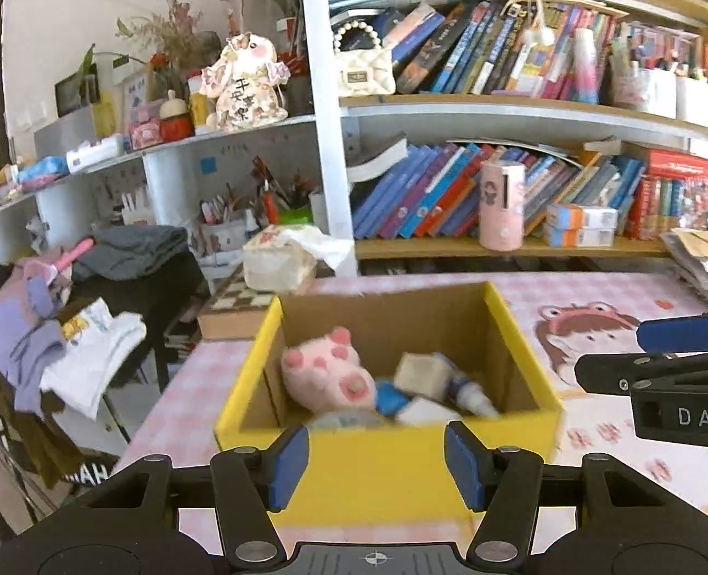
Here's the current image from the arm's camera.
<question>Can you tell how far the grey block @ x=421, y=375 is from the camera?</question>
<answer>411 mm</answer>
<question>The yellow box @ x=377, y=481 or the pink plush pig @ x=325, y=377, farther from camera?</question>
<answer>the pink plush pig</answer>
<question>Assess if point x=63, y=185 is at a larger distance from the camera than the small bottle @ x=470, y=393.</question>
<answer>yes</answer>
